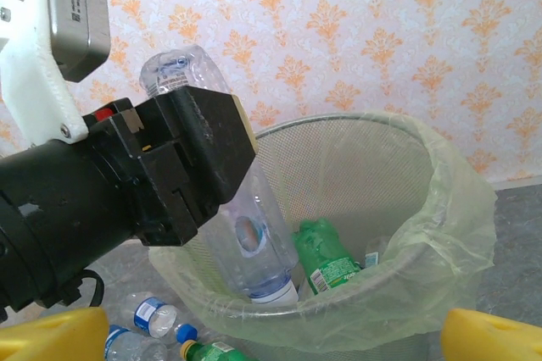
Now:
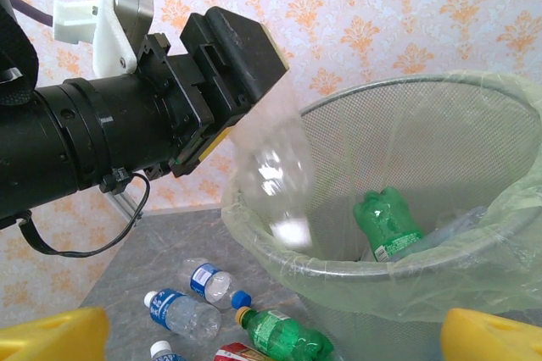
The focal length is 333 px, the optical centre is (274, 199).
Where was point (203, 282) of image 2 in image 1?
[146, 318]
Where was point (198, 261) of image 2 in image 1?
[143, 295]
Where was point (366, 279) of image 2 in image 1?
[279, 316]
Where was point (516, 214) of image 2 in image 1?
[406, 249]
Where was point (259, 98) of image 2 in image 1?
moved
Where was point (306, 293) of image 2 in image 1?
[228, 332]
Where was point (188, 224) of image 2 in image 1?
[134, 255]
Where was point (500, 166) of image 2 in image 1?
[412, 196]
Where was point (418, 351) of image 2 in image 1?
out of view
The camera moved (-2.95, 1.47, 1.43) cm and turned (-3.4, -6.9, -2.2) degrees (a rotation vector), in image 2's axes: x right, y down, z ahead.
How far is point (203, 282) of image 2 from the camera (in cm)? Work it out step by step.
In image 1: (146, 318)
Lens distortion: small
Without the rotation = (146, 318) rotated by (3.4, 6.9, 2.2) degrees = (188, 288)
Disparity in x = 188 - 203 = -15 px
Pixels from centre = 188 - 274 = -86 px
Depth = (focal length * move right - pixels from centre * move ahead) / disparity = (333 * (-2.95) - (-86) * 1.43) / (-15) = (-982.35 - (-122.98)) / (-15) = -859.37 / (-15) = 57.3 cm
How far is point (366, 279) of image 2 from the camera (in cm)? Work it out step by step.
In image 1: (279, 316)
Lens distortion: small
Without the rotation = (279, 316) rotated by (3.4, 6.9, 2.2) degrees = (315, 296)
Disparity in x = 315 - 366 = -51 px
Pixels from centre = 315 - 274 = 41 px
Depth = (focal length * move right - pixels from centre * move ahead) / disparity = (333 * (-2.95) - 41 * 1.43) / (-51) = (-982.35 - 58.63) / (-51) = -1040.98 / (-51) = 20.4 cm
